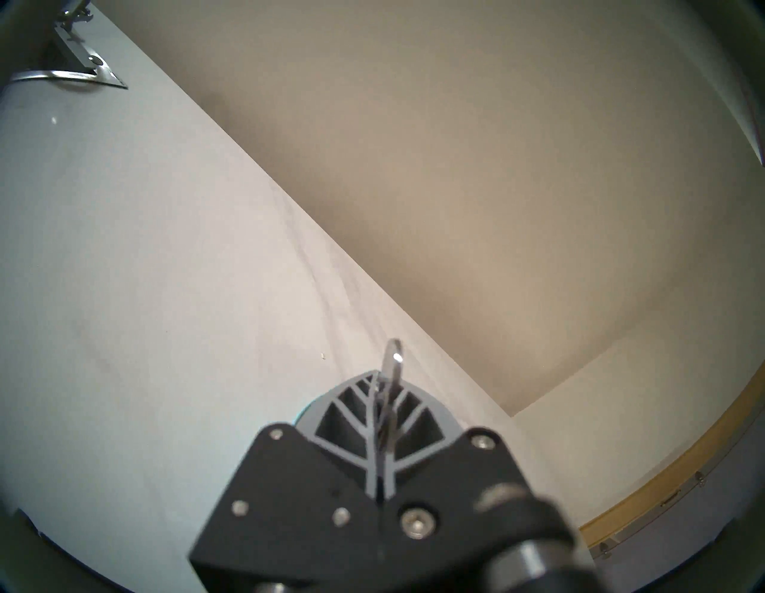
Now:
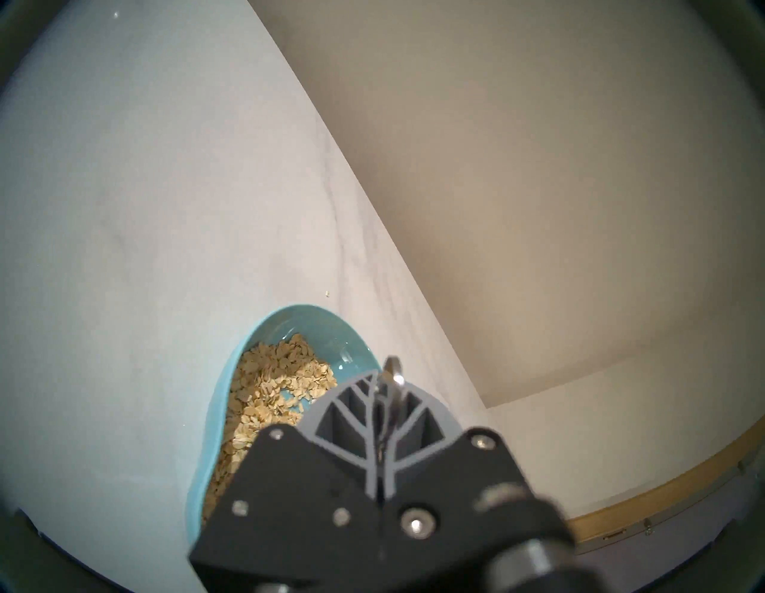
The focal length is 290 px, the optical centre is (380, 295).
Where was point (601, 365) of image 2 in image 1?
[609, 341]
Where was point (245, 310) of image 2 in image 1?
[244, 400]
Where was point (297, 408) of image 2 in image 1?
hidden
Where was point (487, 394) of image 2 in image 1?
[507, 402]
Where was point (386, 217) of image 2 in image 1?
[363, 258]
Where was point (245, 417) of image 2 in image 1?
hidden
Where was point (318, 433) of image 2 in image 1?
on the gripper
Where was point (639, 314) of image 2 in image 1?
[630, 282]
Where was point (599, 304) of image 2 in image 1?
[588, 285]
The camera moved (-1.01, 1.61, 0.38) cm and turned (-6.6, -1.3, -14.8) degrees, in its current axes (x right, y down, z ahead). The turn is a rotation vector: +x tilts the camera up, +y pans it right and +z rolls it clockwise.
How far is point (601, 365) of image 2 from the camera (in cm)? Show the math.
Same point in image 1: (609, 341)
Lens distortion: too large to triangulate
Depth by eye ≈ 119.7 cm
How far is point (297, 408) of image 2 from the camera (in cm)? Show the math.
Same point in image 1: hidden, so can't triangulate
Depth by eye ≈ 23.3 cm
